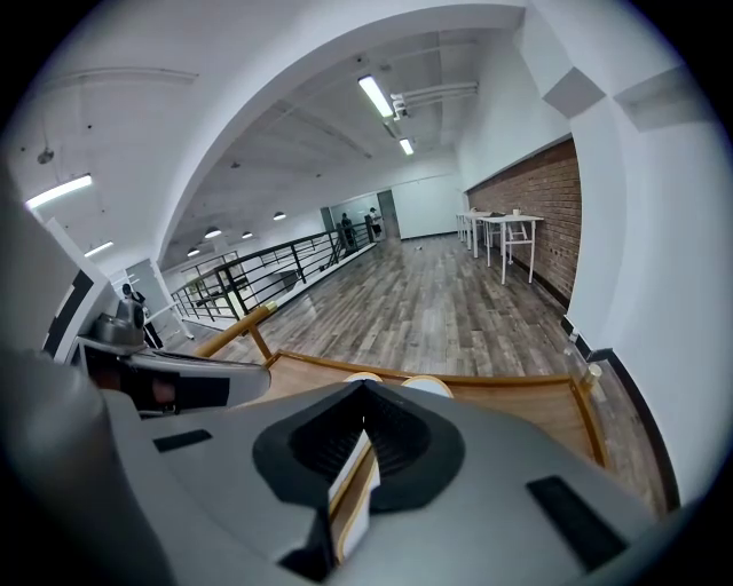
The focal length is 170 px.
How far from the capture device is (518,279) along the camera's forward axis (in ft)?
5.624

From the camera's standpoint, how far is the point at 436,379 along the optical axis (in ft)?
0.833

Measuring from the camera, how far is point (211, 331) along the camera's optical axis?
2455 mm

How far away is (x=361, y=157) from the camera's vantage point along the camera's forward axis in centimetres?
444.7

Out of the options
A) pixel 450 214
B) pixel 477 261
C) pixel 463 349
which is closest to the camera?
pixel 463 349

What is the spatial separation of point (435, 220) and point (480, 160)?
2.497 metres

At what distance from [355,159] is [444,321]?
5.444 metres

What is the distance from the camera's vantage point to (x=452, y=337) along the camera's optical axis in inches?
49.03

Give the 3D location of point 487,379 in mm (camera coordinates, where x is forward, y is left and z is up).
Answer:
(229, -196, -130)

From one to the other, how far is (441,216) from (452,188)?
0.962m

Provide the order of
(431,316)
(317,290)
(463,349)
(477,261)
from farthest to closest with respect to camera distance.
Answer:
1. (317,290)
2. (477,261)
3. (431,316)
4. (463,349)

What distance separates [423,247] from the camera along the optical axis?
4347 millimetres

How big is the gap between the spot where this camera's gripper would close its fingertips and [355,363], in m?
1.239

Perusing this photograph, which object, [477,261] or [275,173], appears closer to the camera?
[477,261]

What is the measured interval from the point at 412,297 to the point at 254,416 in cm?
206.4

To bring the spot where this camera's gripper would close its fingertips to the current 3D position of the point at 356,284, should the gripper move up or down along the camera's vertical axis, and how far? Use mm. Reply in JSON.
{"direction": "up", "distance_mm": 284}

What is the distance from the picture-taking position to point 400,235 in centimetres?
530.1

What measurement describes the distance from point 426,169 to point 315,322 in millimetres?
5375

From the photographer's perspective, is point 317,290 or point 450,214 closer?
point 317,290

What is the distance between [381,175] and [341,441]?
5996mm

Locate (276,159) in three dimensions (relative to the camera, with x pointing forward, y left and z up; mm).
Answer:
(3451, 2243, 3536)

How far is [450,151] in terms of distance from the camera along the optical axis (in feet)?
13.056

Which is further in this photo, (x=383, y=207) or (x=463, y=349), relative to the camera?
(x=383, y=207)

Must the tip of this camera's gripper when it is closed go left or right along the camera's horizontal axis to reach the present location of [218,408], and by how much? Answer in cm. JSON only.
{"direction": "left", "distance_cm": 8.6}

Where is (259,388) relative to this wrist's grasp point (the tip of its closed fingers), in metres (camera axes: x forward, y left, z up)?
(0.001, 0.070, -0.013)

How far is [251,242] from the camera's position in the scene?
492.3 cm

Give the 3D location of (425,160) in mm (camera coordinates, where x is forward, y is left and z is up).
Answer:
(4262, -1828, 4132)
